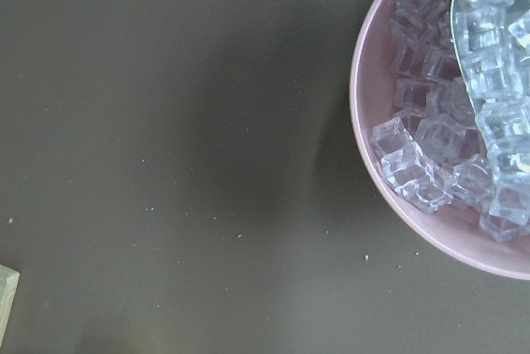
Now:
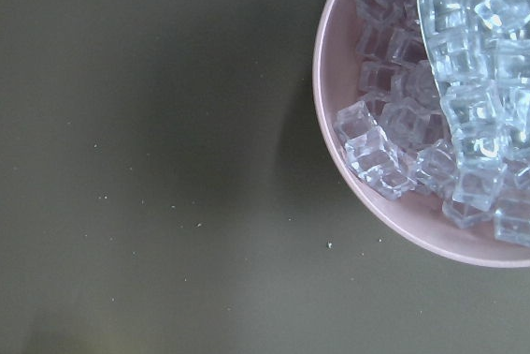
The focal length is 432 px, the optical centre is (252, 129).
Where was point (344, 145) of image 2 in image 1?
[380, 160]
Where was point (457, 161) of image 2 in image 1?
[493, 176]
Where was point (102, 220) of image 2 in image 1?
[148, 230]
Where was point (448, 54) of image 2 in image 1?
[482, 72]
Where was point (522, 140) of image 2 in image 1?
out of view
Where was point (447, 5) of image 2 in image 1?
[480, 25]
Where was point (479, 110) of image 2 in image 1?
[515, 125]
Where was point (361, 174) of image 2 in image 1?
[397, 188]
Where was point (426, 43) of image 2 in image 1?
[460, 62]
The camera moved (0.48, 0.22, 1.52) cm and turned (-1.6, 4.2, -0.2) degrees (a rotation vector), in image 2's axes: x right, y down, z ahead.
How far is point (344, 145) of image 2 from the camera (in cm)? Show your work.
In image 1: (380, 160)
Lens distortion: small
Corrected for the turn = (380, 160) rotated by (1.6, -4.2, 0.2) degrees = (346, 148)
Disparity in y = 148 - 145 = 3 px, too small to triangulate
Estimated depth ~ 26.3 cm
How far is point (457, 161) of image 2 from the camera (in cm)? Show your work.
In image 1: (493, 176)
Lens distortion: small
Corrected for the turn = (493, 176) rotated by (1.6, -4.2, 0.2) degrees = (452, 163)
Disparity in x = 452 - 457 = -5 px, too small to triangulate
Estimated depth ~ 24.1 cm
